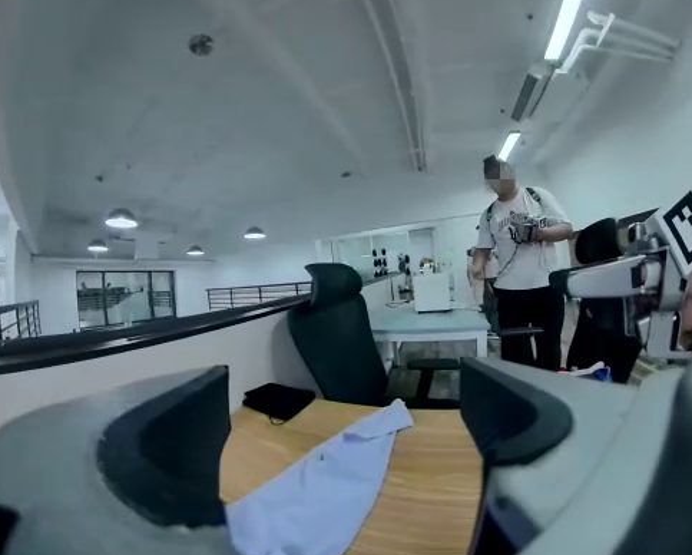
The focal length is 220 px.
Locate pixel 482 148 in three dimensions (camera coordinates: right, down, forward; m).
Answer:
(2.882, -2.677, 3.641)

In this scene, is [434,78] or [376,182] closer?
[434,78]

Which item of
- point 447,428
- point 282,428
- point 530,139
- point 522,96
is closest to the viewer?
point 447,428

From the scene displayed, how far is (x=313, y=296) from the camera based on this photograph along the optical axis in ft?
2.421

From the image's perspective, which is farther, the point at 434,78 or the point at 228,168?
the point at 228,168

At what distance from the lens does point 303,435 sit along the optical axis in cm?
41.9

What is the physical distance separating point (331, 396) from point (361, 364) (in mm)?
231

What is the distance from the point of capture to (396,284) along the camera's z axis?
10.414ft

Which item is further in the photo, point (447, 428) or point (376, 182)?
point (376, 182)

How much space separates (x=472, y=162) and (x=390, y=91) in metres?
3.037

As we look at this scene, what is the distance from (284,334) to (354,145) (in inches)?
157.62

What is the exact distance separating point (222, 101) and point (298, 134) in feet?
4.432

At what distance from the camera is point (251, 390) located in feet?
1.869

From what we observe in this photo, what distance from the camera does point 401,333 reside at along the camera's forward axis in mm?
1201

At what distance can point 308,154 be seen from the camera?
12.508 ft

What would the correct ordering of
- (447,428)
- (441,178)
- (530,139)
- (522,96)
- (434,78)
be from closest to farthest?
1. (447,428)
2. (522,96)
3. (434,78)
4. (530,139)
5. (441,178)

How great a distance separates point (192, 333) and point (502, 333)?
124.2 cm

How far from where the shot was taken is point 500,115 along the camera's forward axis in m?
2.592

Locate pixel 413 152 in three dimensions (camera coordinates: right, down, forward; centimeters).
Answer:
(138.6, -254.1, 389.6)

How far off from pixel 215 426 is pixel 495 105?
4.336 metres

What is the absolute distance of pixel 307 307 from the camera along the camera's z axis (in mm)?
748

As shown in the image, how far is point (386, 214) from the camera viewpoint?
5.030 meters

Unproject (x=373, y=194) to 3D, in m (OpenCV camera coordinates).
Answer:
(0.672, -2.039, 5.035)
